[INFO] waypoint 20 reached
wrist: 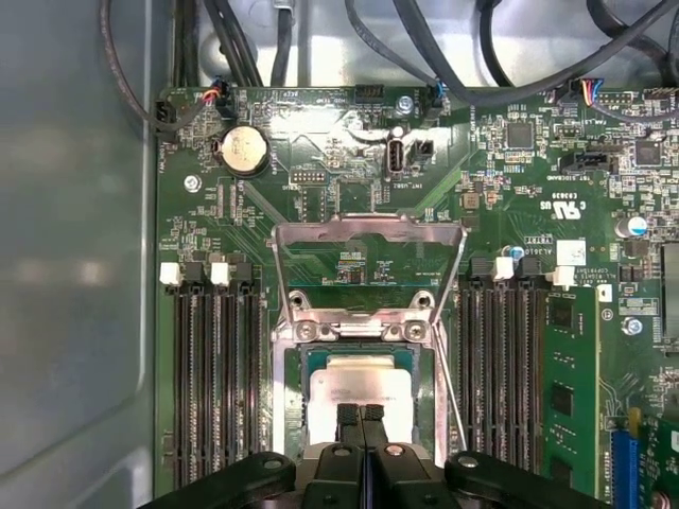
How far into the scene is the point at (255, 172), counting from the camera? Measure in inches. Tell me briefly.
Depth: 7.2 inches.
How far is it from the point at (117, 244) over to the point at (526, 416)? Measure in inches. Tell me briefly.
The distance is about 7.2 inches.
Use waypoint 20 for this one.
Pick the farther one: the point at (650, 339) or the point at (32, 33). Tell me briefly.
The point at (650, 339) sits farther back.
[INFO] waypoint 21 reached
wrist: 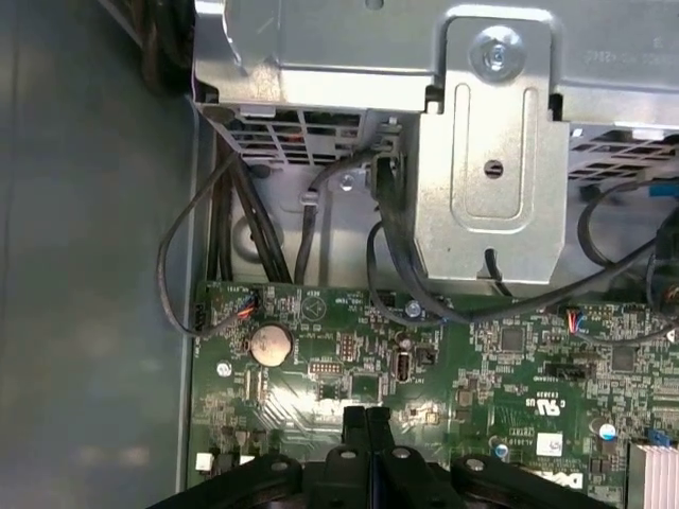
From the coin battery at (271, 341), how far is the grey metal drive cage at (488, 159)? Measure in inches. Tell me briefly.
roughly 5.2 inches
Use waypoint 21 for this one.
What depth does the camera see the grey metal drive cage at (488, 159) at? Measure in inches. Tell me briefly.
The camera is 5.2 inches from the grey metal drive cage at (488, 159).
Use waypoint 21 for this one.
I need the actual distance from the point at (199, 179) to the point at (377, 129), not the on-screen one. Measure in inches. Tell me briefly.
The distance is about 3.9 inches.
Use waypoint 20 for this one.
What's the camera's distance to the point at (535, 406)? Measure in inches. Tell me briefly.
Roughly 7.1 inches.
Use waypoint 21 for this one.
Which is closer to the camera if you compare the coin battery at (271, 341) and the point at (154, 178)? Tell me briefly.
The point at (154, 178) is closer.
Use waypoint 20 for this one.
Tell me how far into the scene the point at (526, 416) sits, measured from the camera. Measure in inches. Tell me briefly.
The depth is 7.1 inches.
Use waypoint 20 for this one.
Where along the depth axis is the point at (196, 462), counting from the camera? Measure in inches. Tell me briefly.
It's roughly 7.1 inches from the lens.
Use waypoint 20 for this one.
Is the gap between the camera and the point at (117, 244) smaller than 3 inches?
nope
